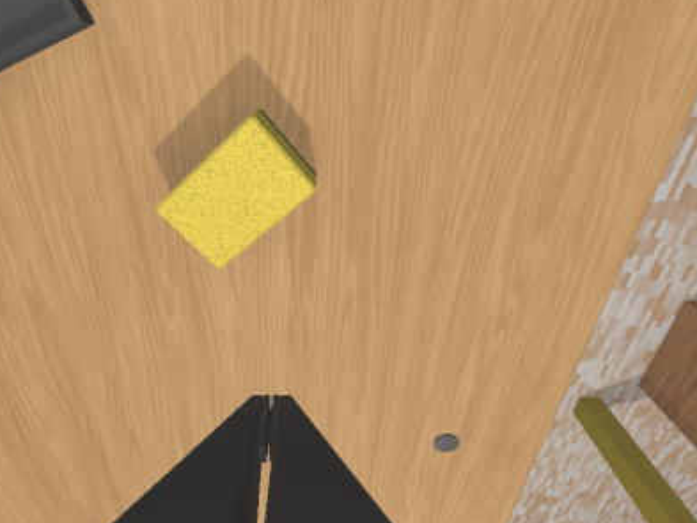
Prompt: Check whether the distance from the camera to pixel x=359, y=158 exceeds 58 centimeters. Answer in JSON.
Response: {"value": false}

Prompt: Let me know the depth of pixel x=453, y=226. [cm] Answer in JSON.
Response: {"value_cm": 31.1}

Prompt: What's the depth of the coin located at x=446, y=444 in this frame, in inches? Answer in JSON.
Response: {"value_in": 16.5}

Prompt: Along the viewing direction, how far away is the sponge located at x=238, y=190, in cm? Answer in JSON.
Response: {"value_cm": 25.5}

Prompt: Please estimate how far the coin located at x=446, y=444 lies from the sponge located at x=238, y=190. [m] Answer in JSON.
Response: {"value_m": 0.330}

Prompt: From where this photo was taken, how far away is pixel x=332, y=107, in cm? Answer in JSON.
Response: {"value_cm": 26.8}

